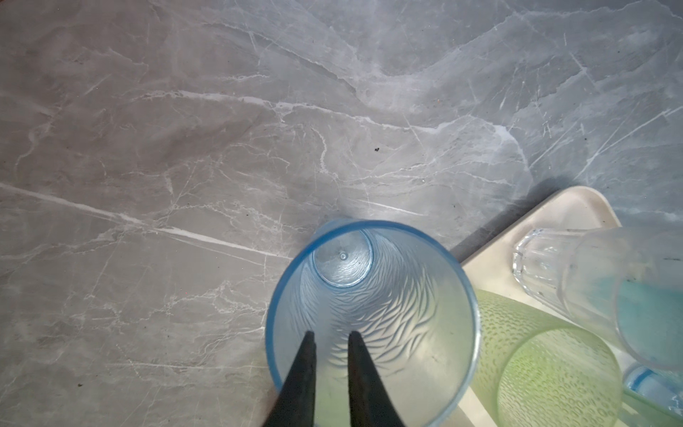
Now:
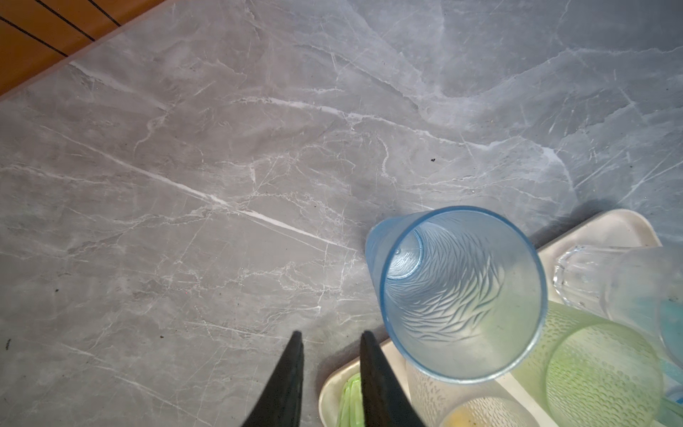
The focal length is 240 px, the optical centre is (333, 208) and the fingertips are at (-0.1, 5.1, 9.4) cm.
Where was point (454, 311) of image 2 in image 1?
[394, 331]
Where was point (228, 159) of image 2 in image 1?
[137, 168]
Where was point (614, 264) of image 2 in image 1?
[572, 248]
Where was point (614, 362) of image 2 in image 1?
[573, 360]
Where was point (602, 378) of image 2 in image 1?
[562, 378]
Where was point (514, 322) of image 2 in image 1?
[448, 353]
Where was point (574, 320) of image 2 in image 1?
[526, 326]
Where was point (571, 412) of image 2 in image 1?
[530, 420]
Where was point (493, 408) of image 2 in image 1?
out of view
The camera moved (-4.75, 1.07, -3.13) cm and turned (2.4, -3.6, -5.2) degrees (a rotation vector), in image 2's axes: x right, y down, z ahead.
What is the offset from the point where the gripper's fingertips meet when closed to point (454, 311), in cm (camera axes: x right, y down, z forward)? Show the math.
Same point in image 1: (394, 331)
Lens distortion: small
Without the rotation = (394, 331) rotated by (-2.4, 3.6, 5.2) degrees = (400, 352)
Disparity in x = 400 - 454 = -54 px
Pixels from centre = 400 - 333 = 67 px
Depth = (focal length * move right - pixels from centre * move ahead) / disparity = (240 * (-4.75) - 67 * (-3.13)) / (-54) = (-1140 - (-209.71)) / (-54) = -930.29 / (-54) = 17.2 cm
Right of the camera ~ 8.7 cm
Down from the camera ~ 6.9 cm
From the fingertips = (right, down, depth) - fingertips = (8.7, 6.9, 17.2) - (-0.1, 5.1, 9.4) = (8.8, 1.8, 7.8) cm
Between the fingers? no
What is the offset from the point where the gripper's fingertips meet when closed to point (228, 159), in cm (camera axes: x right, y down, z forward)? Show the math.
Same point in image 1: (137, 168)
Lens distortion: small
Without the rotation = (137, 168) rotated by (-2.4, 3.6, 5.2) degrees = (166, 164)
Disparity in x = 166 - 228 = -62 px
Pixels from centre = 166 - 333 = -167 px
Depth = (focal length * move right - pixels from centre * move ahead) / disparity = (240 * (-4.75) - (-167) * (-3.13)) / (-62) = (-1140 - 522.71) / (-62) = -1662.71 / (-62) = 26.8 cm
Right of the camera ~ -11.6 cm
Down from the camera ~ -5.2 cm
From the fingertips = (right, down, depth) - fingertips = (-11.6, -5.2, 26.8) - (-0.1, 5.1, 9.4) = (-11.5, -10.3, 17.4) cm
Between the fingers? no
